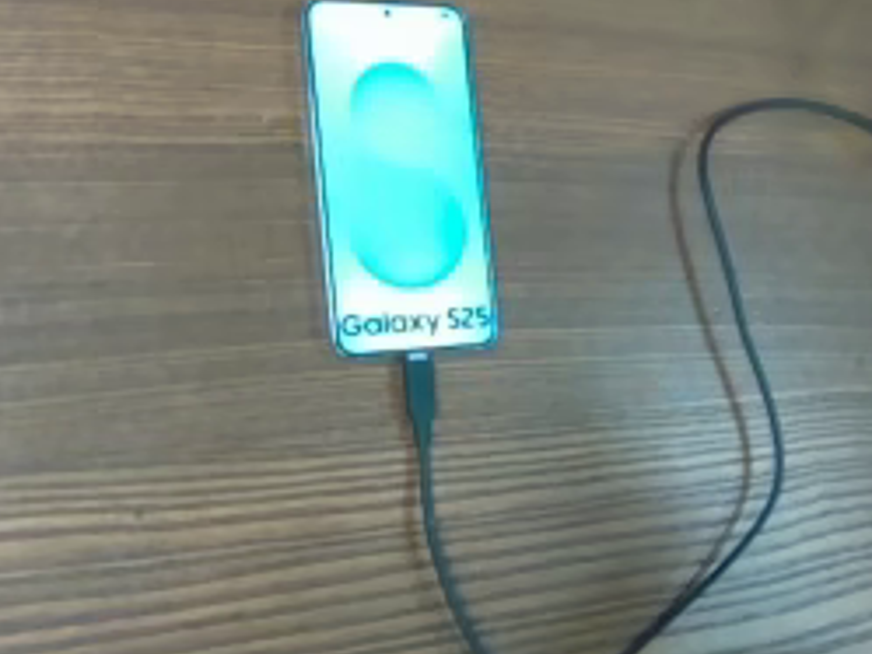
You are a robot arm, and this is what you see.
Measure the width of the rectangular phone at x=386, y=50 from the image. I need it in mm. 72 mm
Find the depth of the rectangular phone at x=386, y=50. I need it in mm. 468 mm
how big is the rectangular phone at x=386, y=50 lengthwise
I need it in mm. 143 mm
